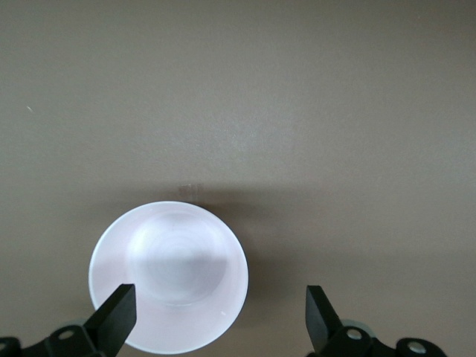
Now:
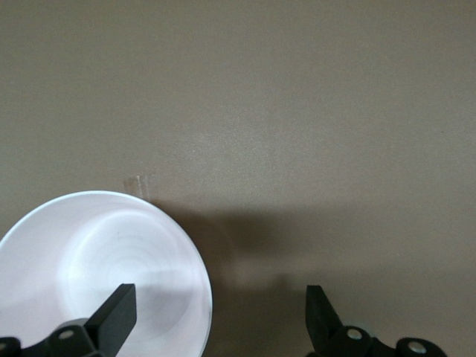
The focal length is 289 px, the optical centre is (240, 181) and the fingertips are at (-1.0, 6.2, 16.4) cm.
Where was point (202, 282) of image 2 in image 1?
[235, 259]
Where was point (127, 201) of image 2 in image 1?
[181, 206]
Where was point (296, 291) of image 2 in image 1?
[302, 262]
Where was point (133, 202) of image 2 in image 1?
[186, 207]
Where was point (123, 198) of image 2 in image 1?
[178, 204]
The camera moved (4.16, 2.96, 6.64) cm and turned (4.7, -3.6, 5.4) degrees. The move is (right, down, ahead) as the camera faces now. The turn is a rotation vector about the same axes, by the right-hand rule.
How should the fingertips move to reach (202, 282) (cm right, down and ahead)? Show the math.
Same point in image 1: (235, 259)
Lens distortion: small
Corrected for the turn = (235, 259) rotated by (-4.7, 3.6, -5.4) degrees = (262, 284)
Disparity in x = 262 - 202 = 60 px
Pixels from centre = 262 - 240 = 22 px
Depth = (focal length · move right - pixels from centre · move ahead) / disparity = (289 · 4.16 - 22 · 6.64) / 60 = (1202.24 - 146.08) / 60 = 1056.16 / 60 = 17.6 cm
Right of the camera = (x - centre x) · depth / focal length = (202 - 240) · 17.6 / 289 = -2.3 cm
Down from the camera = (y - centre y) · depth / focal length = (282 - 181) · 17.6 / 289 = 6.2 cm
Offset = (right, down, depth) - fingertips = (-2.3, 6.2, 17.6) - (-1.0, 6.2, 16.4) = (-1.3, 0.0, 1.2) cm
Between the fingers? maybe
